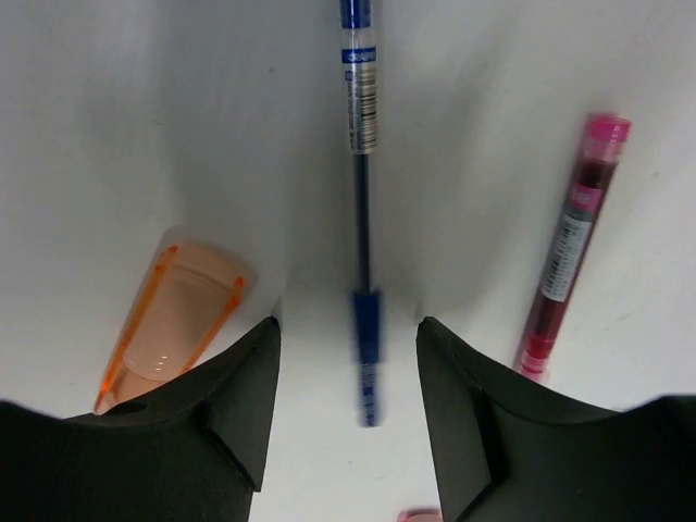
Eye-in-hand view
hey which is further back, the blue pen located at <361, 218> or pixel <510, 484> blue pen located at <361, 218>
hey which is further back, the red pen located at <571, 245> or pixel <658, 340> pixel <658, 340>
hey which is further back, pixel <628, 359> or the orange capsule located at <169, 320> pixel <628, 359>
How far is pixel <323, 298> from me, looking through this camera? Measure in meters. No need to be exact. 0.15
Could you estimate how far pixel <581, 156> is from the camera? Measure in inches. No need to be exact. 5
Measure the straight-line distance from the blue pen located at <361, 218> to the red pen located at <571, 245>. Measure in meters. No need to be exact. 0.07
